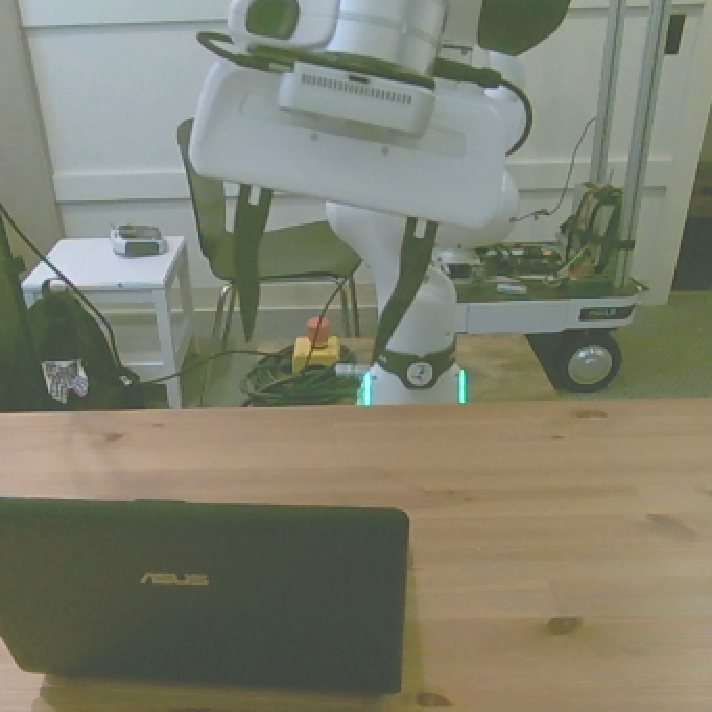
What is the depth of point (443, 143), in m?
0.493
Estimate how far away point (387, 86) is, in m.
0.495
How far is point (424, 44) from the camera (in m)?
0.468
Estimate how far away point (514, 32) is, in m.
0.544
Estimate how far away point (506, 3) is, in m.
0.528
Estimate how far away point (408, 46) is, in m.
0.462
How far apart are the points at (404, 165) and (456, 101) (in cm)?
4.6
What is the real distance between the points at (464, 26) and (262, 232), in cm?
20.3
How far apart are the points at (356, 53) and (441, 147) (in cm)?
7.5
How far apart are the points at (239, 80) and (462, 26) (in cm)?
17.2
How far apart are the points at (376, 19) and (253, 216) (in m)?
0.131
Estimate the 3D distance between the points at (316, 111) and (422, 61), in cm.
6.8
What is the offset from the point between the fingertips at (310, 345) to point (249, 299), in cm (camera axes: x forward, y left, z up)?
-1.6, 3.9, 2.7
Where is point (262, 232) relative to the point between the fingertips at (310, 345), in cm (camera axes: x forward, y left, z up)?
-2.7, 3.1, 6.7
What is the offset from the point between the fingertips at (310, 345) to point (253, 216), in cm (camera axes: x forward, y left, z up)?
-3.0, 3.6, 7.7
